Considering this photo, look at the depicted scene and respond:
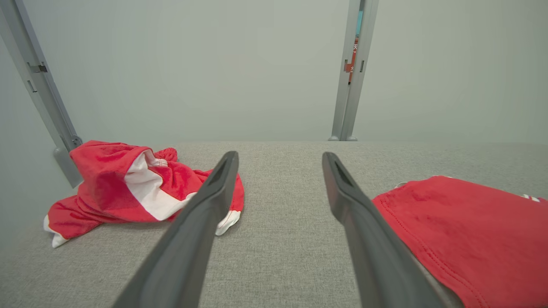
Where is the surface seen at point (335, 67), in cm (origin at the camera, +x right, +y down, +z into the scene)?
(19.2, -24.7, 63.7)

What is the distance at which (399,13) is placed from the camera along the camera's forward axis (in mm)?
565

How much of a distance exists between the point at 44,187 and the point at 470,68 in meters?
1.373

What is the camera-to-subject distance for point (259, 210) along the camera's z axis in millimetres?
261

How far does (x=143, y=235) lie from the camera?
0.232m

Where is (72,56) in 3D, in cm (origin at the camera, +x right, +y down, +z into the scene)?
(-62.1, -28.6, 61.7)

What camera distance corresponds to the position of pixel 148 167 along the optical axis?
26.8 cm

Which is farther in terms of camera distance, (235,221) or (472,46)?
(472,46)

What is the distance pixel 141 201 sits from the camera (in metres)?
0.241

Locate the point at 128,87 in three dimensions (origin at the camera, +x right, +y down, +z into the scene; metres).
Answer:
(-0.466, -0.199, 0.667)

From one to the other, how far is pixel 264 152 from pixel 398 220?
23.7 centimetres

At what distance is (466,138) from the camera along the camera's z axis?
2.444 feet

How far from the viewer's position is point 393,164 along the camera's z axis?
354 mm

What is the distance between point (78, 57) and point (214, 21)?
44.5cm

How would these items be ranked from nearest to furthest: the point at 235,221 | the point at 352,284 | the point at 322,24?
the point at 352,284 → the point at 235,221 → the point at 322,24

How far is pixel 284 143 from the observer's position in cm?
42.8

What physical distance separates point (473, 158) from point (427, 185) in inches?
8.38

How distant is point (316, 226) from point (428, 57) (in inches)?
26.64

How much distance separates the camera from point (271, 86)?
2.185ft

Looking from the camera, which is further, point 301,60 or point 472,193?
point 301,60

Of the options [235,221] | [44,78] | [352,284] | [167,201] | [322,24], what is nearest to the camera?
[352,284]

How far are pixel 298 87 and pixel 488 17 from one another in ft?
1.929

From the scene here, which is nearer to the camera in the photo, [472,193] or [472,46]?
[472,193]
